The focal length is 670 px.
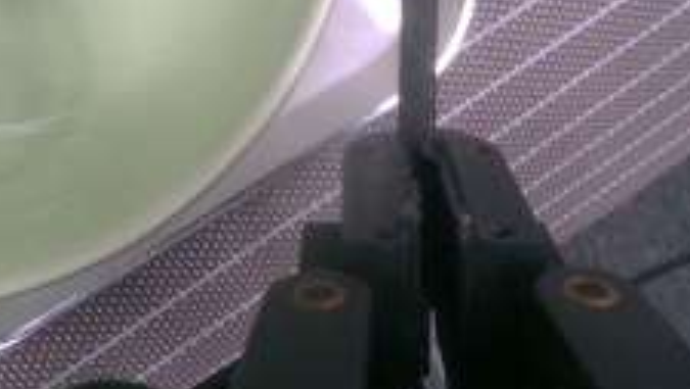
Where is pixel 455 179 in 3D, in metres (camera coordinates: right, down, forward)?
(0.015, -0.002, 0.091)

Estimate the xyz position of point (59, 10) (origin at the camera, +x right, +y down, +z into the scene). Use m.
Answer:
(-0.057, -0.037, 0.131)

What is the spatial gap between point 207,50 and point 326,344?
0.240 ft

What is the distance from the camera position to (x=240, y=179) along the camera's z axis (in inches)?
5.49

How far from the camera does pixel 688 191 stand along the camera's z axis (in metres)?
0.95

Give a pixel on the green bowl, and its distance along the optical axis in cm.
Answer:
(87, 81), 13.3 cm

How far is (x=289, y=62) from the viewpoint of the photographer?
87mm

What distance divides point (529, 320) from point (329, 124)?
0.08 meters

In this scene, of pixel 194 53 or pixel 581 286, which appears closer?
pixel 581 286

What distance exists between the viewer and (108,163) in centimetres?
10.7

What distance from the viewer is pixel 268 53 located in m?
0.09

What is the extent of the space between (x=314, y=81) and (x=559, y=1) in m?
0.07

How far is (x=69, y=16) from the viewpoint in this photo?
0.13 m

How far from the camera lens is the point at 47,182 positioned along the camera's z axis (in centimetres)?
11.1

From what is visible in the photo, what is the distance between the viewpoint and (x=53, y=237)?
9.2 centimetres

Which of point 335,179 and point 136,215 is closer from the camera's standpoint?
point 136,215

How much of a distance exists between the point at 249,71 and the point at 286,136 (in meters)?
0.05
